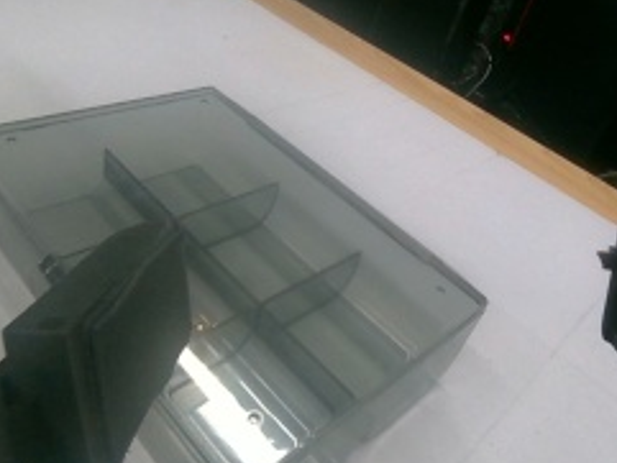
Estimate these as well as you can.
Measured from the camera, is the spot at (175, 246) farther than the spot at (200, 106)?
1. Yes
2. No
2
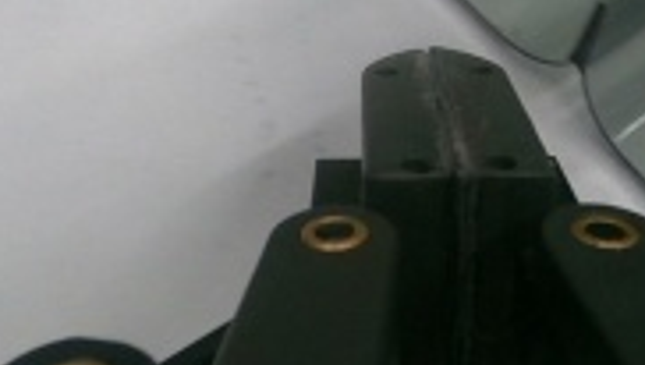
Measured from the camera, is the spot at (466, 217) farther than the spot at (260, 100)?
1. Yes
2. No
2
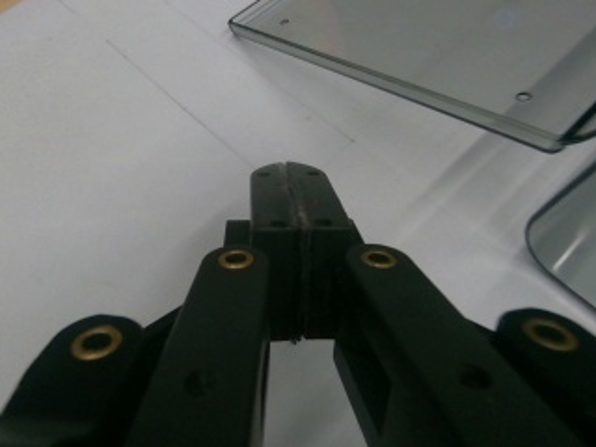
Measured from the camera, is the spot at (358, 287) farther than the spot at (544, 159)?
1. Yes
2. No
2
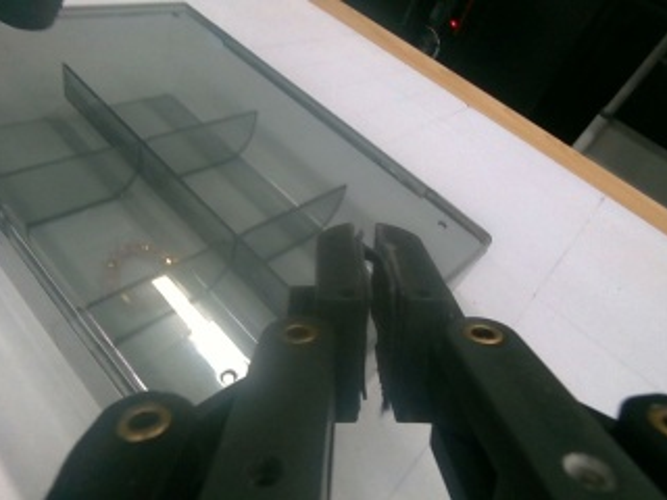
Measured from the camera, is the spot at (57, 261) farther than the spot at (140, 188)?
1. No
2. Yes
1
